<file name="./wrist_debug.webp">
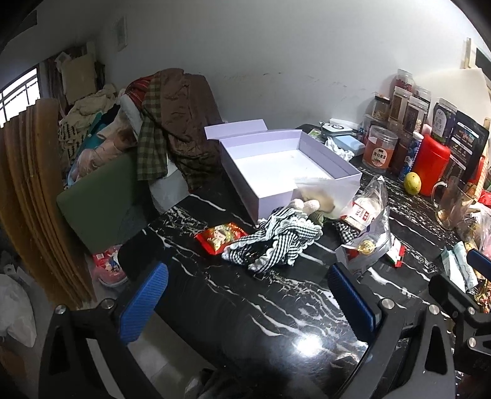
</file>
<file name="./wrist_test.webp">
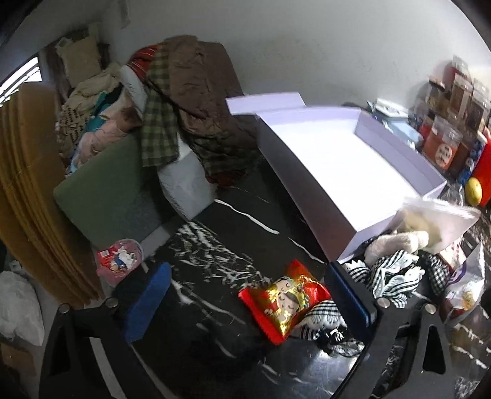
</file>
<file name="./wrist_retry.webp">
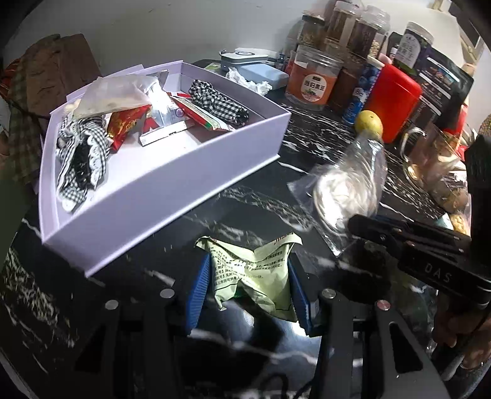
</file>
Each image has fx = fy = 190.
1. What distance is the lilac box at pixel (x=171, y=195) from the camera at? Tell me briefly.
Estimated at 12.9 cm.
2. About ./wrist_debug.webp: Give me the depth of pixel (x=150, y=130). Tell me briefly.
Roughly 66.5 cm from the viewpoint.
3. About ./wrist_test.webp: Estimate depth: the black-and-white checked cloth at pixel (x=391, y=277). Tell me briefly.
Approximately 10.1 cm.
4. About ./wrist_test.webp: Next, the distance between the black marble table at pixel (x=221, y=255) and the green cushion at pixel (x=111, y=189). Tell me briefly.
Around 78.7 cm.
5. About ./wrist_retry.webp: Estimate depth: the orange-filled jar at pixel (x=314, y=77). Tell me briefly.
Somewhere near 25.9 cm.
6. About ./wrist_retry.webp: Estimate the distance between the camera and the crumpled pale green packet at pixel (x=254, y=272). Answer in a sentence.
The camera is 10.1 cm from the crumpled pale green packet at pixel (x=254, y=272).
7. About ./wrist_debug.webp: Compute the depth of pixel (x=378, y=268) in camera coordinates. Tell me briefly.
22.8 cm from the camera.
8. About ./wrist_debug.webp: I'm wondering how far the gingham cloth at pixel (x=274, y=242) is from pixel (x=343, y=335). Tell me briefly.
roughly 14.5 cm
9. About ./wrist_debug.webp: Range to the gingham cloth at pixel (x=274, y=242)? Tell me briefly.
21.7 cm, roughly.
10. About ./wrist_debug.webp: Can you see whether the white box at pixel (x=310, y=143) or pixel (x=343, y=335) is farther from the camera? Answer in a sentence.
The white box at pixel (x=310, y=143) sits farther back.
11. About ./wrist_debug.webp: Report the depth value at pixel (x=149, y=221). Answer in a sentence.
It's 106.5 cm away.
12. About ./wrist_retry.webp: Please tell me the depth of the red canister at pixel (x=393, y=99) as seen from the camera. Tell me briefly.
23.1 cm or so.
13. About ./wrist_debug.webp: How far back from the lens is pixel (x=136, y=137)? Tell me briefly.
About 67.4 cm from the camera.
